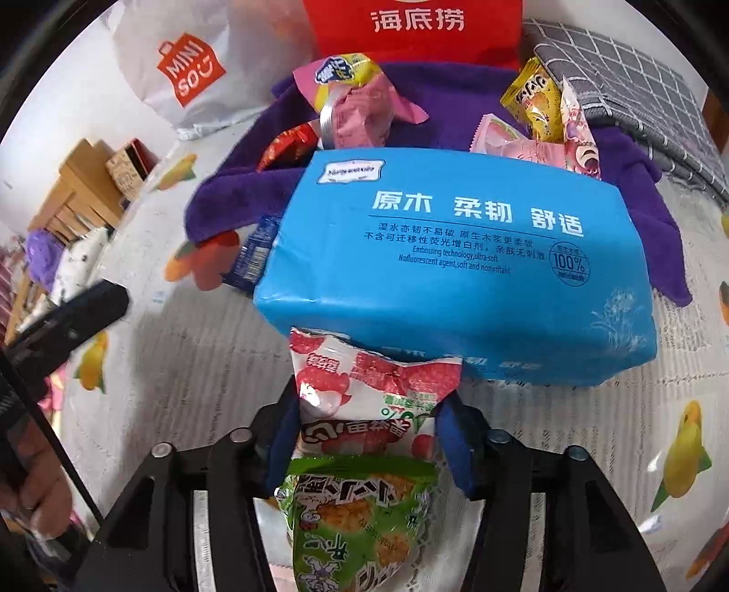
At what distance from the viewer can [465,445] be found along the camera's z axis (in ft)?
0.239

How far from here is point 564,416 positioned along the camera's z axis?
10.5 cm

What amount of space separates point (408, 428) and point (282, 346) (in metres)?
0.082

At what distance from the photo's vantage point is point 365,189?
0.323ft

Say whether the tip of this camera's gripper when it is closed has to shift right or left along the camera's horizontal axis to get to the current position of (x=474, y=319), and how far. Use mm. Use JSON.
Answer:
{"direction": "right", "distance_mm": 29}

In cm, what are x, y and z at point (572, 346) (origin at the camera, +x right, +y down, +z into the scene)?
(6.4, 1.2, 7.2)

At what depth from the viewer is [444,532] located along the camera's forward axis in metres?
0.094

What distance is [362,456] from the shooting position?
9.2 centimetres

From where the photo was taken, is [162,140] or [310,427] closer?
[310,427]

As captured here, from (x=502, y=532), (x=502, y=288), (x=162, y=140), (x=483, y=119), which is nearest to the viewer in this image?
(x=502, y=532)

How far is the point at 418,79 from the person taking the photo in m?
0.217

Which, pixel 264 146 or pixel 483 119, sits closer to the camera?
pixel 483 119

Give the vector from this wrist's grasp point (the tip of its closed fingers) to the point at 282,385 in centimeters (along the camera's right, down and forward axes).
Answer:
(-4.7, 0.3, 0.7)

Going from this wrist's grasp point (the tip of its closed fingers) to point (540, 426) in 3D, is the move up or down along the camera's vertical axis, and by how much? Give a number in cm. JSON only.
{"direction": "down", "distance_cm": 1.8}

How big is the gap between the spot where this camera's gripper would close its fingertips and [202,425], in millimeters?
105

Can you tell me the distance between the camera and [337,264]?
0.090 metres

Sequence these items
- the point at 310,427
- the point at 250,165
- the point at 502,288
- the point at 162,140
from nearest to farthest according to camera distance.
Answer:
the point at 502,288, the point at 310,427, the point at 250,165, the point at 162,140

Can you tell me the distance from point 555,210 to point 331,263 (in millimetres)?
84

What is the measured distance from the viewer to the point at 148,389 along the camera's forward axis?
148 mm

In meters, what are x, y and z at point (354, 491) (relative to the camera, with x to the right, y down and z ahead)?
(-0.006, 0.062, 0.082)

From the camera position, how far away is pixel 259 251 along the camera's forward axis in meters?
0.156

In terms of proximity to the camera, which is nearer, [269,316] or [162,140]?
[269,316]

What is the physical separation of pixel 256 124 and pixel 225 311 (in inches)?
6.62

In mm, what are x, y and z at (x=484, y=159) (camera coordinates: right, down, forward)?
(47, -62, 97)

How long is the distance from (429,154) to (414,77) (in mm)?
214

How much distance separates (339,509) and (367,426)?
0.107 feet

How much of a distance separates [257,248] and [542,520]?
21.6 centimetres
